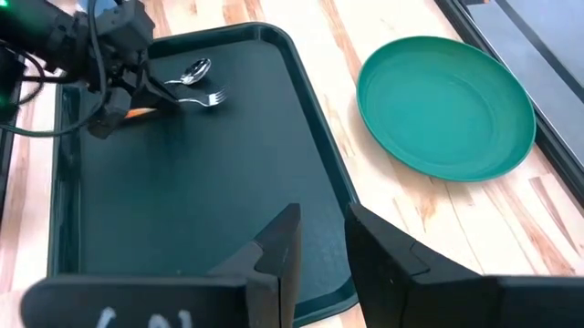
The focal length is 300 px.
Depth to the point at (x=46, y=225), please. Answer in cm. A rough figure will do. 36 cm
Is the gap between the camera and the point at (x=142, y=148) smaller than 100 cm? yep
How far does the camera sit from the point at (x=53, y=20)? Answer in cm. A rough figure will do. 29 cm
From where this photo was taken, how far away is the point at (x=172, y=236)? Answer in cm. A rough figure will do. 36 cm
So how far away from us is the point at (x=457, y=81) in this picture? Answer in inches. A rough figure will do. 19 in
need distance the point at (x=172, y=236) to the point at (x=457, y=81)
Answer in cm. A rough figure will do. 49 cm
